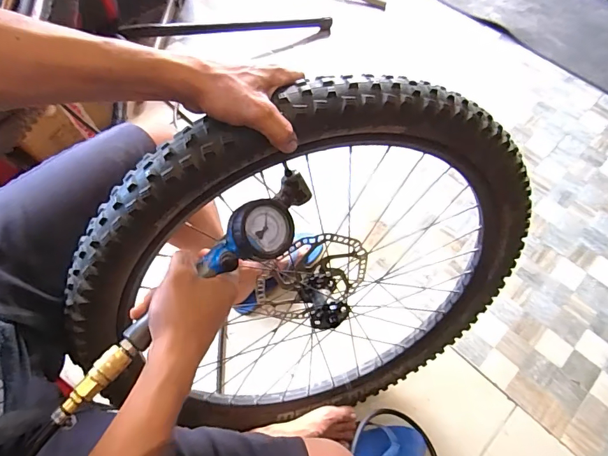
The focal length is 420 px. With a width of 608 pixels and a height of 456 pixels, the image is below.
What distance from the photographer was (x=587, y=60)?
1408mm

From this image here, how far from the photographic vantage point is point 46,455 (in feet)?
1.24

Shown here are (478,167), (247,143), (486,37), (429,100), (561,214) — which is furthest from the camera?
(486,37)

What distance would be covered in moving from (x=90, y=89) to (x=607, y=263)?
1187mm

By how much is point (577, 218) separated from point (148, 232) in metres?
1.12

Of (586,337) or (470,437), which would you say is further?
(586,337)

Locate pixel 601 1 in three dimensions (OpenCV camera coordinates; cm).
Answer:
(109.3, -83.1, 152.8)

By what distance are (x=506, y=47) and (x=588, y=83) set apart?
11.16 inches

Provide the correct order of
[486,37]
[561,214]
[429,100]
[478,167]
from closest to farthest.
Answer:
[429,100] < [478,167] < [561,214] < [486,37]

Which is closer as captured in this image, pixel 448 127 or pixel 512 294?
pixel 448 127

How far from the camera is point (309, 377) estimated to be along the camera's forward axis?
34.87 inches

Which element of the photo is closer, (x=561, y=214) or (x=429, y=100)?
(x=429, y=100)

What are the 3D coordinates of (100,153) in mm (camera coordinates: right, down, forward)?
(-269, -99, 551)

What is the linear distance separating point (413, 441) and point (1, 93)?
2.851ft

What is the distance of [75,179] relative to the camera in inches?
20.74

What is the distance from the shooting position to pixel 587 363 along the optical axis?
93.2cm

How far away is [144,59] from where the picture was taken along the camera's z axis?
13.87 inches

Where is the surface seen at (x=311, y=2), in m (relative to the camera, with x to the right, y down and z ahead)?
(0.031, -0.868, 1.605)

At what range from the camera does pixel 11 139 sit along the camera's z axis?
1.00 meters

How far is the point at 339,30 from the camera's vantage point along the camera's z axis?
1608 millimetres

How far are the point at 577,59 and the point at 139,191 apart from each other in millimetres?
1562

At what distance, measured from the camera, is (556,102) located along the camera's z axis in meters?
1.31

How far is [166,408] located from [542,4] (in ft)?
5.98
